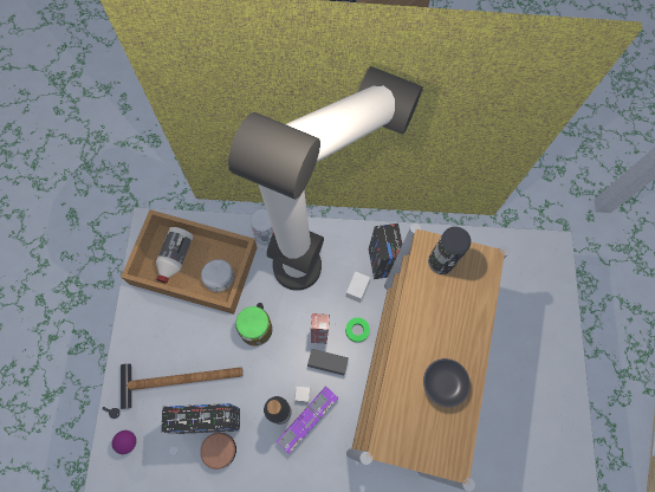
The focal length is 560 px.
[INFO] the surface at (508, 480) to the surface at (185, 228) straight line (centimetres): 108
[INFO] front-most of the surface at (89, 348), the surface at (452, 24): surface at (452, 24)
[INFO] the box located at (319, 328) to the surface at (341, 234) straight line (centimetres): 37
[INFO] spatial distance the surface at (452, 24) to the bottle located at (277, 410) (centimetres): 100
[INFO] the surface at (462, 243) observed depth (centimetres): 99
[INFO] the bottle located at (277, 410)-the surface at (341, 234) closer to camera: bottle located at (277, 410)
